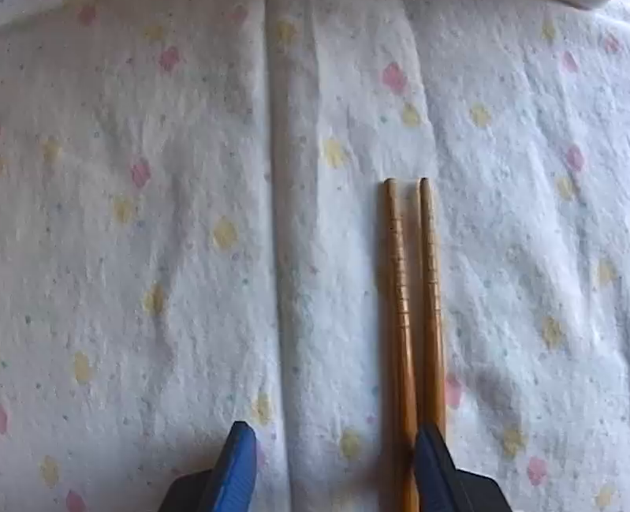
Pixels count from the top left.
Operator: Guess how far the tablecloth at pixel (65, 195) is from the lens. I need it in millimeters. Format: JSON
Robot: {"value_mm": 140}
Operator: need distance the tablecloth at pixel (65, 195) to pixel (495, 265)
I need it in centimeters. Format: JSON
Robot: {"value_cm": 13.5}
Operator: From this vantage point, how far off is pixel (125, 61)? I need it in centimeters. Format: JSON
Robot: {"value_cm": 14.9}
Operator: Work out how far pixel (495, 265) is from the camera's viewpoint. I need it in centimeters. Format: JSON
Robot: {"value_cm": 13.9}
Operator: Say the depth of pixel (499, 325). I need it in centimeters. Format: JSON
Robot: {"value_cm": 13.5}
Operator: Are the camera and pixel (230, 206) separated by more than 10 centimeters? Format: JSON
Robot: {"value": true}
